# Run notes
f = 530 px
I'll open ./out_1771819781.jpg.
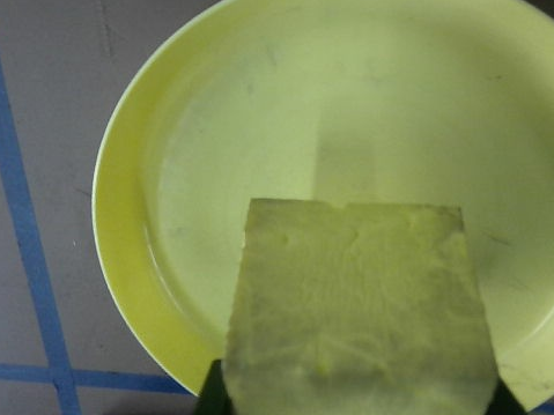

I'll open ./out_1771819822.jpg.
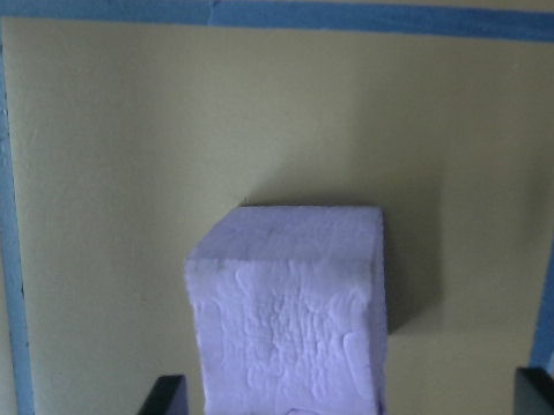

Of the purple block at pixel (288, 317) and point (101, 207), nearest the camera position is the purple block at pixel (288, 317).
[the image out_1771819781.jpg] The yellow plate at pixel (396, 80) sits 6.7 inches from the camera.
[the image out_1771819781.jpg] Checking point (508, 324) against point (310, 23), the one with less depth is point (310, 23).
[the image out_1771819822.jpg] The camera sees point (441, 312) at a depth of 9.6 inches.
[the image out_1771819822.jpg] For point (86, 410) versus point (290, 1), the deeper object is point (86, 410).
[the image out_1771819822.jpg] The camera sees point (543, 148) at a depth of 8.4 inches.
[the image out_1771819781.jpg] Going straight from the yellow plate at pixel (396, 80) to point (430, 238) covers 2.3 inches.
